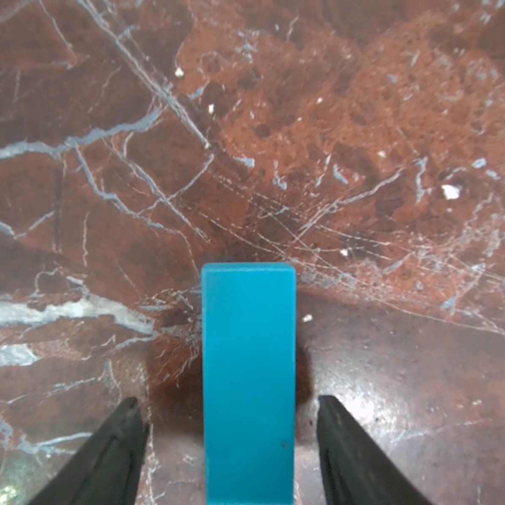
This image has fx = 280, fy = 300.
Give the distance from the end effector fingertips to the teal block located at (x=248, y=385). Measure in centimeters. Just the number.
1.4

